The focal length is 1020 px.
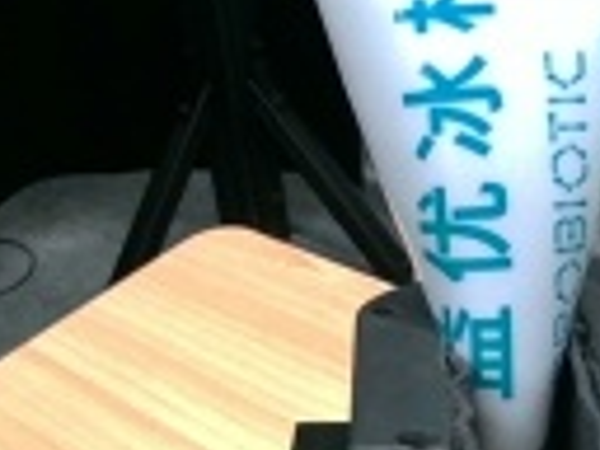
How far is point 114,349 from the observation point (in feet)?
1.635

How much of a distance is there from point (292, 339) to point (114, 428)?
3.59 inches

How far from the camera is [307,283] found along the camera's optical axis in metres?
0.521

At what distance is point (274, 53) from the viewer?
1.545 m

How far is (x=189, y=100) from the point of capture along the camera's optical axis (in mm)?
1514

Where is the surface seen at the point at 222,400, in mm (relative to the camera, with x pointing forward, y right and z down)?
(453, -33, 78)

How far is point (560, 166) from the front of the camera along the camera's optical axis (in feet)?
0.269

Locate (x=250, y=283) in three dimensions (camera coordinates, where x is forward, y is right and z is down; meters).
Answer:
(0.528, -0.024, 0.031)

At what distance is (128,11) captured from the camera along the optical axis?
5.568 feet

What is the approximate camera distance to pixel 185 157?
1.495m

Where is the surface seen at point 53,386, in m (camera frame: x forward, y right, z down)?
(0.480, -0.112, 0.075)

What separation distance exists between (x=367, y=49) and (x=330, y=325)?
410 millimetres

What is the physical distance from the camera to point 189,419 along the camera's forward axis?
44.7 cm

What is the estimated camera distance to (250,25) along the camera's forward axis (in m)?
1.461
